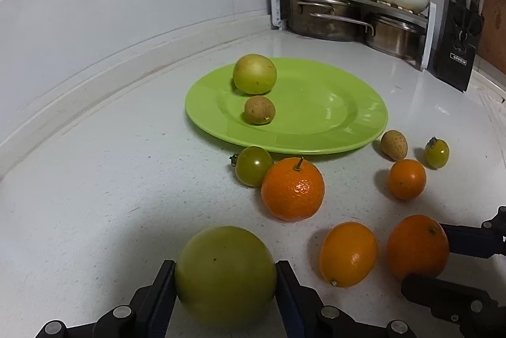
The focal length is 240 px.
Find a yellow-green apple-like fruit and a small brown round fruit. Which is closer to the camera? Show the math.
Yellow-green apple-like fruit: at (254, 74), depth: about 22.8 cm
Small brown round fruit: at (259, 109), depth: about 20.1 cm
Depths: 20.1 < 22.8
Closer to the camera: small brown round fruit
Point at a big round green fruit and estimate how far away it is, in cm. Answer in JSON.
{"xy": [226, 276], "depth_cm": 9.0}
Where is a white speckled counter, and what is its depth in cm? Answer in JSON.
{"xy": [77, 180], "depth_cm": 21.1}
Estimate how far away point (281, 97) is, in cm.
25.2
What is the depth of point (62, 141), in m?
0.272
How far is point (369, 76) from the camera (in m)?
0.302
